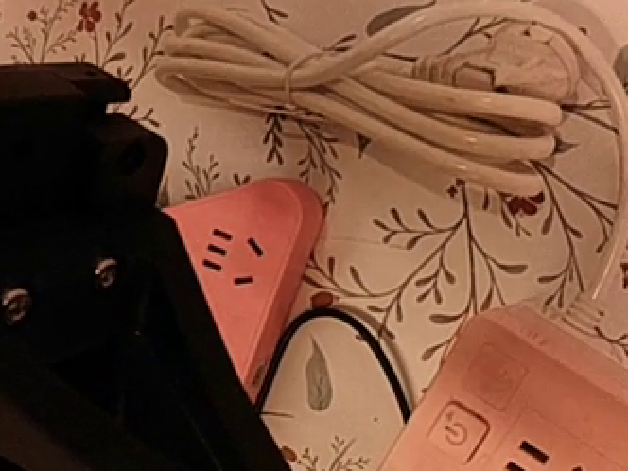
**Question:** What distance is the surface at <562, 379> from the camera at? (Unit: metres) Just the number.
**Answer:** 0.144

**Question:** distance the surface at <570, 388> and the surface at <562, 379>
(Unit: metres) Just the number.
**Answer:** 0.003

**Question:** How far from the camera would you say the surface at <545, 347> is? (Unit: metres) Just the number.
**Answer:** 0.147

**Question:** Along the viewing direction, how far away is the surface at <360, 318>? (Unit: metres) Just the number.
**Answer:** 0.260

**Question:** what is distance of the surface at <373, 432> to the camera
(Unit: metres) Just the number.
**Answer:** 0.256

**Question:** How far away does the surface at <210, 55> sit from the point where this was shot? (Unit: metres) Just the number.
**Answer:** 0.256

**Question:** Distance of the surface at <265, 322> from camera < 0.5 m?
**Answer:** yes

